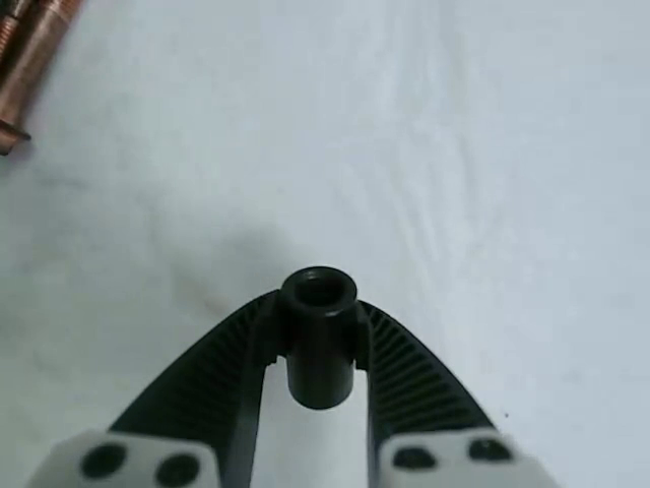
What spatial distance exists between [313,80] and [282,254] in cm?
5.7

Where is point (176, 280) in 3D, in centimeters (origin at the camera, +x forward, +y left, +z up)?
(14.7, 5.1, -1.1)

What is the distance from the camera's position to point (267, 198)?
149 mm

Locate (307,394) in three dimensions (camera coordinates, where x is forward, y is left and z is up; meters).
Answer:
(0.129, 0.008, -0.042)

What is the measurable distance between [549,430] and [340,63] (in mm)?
139

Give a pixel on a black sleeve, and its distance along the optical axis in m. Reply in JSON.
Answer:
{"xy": [320, 357], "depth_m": 0.119}

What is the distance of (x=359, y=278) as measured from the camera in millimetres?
150

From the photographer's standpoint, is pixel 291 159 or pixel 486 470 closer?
pixel 486 470

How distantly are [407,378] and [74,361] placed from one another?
11.1 cm

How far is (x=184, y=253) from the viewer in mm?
148

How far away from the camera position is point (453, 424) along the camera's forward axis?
0.271 ft

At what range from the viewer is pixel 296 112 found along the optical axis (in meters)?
0.149

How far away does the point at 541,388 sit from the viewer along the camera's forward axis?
0.152m

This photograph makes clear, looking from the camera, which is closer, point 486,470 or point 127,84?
point 486,470

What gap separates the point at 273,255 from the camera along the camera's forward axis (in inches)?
5.85

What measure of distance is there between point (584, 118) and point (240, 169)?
0.376ft

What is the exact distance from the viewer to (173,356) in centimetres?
14.8

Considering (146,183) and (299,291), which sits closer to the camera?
(299,291)
